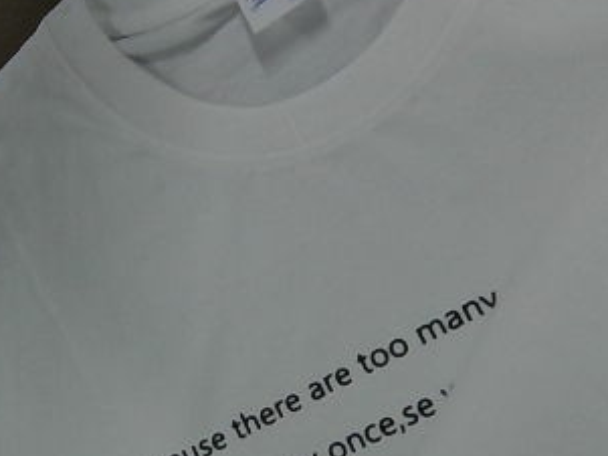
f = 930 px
**depth from camera for the point at column 285, row 45
(A) 367 mm
(B) 213 mm**
(A)

**So how far is the point at column 17, row 198 from the point at column 122, row 114?
(A) 123 mm
(B) 60 mm**
(B)

**Going by depth from the camera, is the point at column 122, row 114 the nearer one relative to the point at column 548, row 180?
(A) No
(B) Yes**
(A)

**Which one is closer to the lens, the point at column 17, row 198 or the point at column 552, row 45, in this image?
(A) the point at column 17, row 198
(B) the point at column 552, row 45**
(B)

